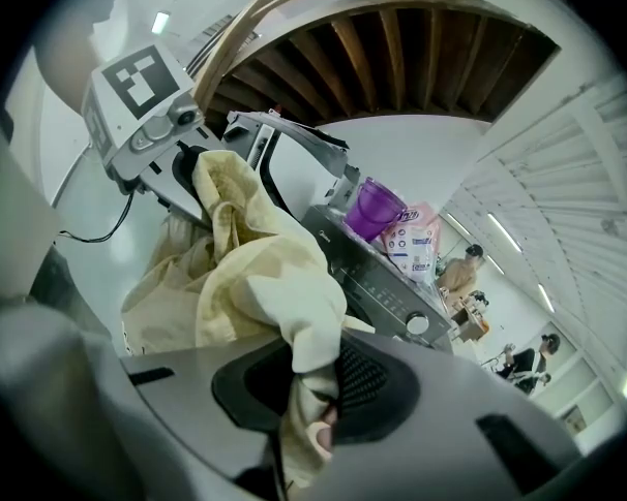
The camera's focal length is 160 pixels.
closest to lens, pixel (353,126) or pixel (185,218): pixel (185,218)
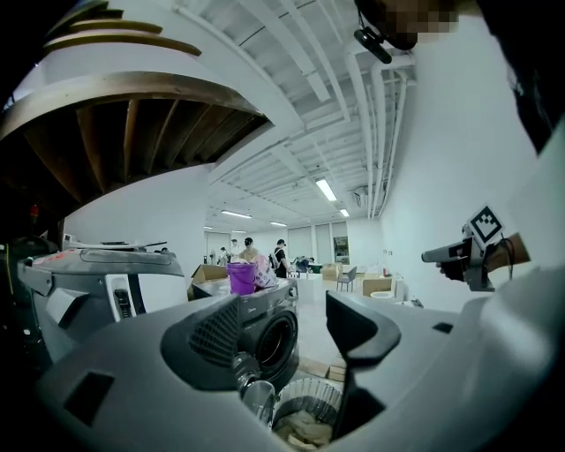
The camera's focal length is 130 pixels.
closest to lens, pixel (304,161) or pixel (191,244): pixel (191,244)
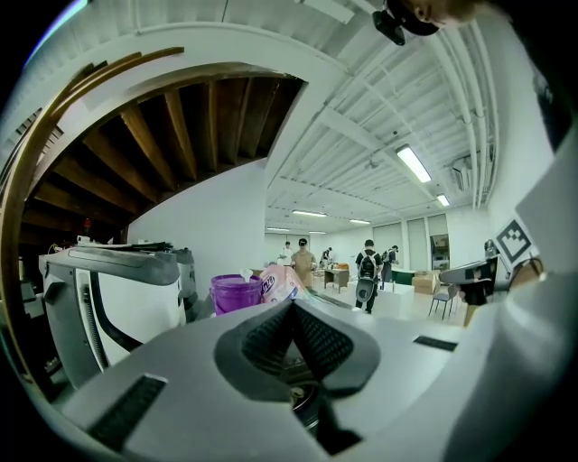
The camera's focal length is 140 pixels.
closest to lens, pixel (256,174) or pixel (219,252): pixel (219,252)
